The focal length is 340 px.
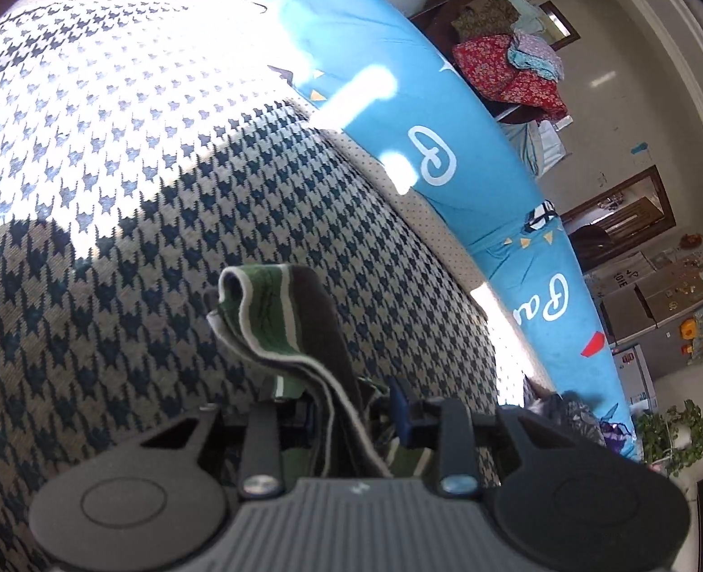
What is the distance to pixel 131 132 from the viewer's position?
0.208 metres

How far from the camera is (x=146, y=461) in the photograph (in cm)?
6.0

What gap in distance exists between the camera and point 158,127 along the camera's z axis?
0.227 m

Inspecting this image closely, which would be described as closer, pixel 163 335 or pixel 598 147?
pixel 163 335

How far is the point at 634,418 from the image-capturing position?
137.9 centimetres

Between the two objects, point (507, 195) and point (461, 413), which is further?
point (507, 195)

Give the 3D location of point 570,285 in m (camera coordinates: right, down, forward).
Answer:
(0.372, -0.006, 0.488)

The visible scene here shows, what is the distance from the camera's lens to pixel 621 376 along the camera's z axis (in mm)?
1672

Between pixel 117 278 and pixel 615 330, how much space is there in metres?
2.786

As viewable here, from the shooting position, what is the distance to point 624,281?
7.515 feet

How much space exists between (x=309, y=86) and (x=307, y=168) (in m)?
0.127

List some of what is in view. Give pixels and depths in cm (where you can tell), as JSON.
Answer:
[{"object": "garment", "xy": [271, 311]}, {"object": "houndstooth cushion", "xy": [172, 198], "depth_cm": 21.9}, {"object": "potted plant", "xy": [677, 429]}]

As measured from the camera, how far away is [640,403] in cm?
139.5

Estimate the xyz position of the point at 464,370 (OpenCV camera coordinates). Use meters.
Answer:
(0.142, 0.105, 0.396)

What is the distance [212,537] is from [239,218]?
0.806ft

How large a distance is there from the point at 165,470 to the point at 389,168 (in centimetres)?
41.3

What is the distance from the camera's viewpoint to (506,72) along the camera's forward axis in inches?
39.64

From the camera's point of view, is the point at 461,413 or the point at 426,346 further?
the point at 426,346
